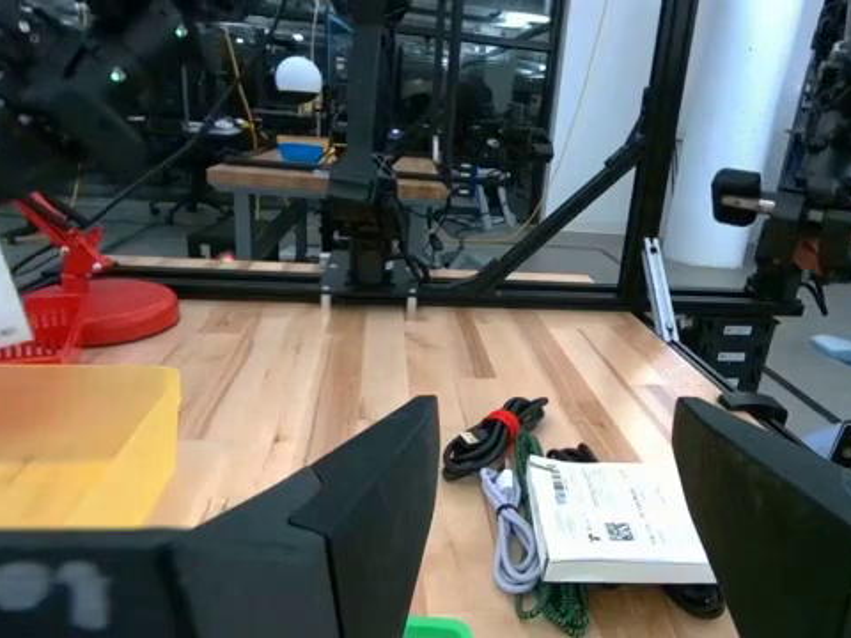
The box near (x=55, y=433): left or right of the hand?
left

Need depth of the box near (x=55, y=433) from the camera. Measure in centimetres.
around 37.8 centimeters

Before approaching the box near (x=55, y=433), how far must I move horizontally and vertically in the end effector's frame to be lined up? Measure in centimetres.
left by 31.2 centimeters / down by 14.2 centimeters

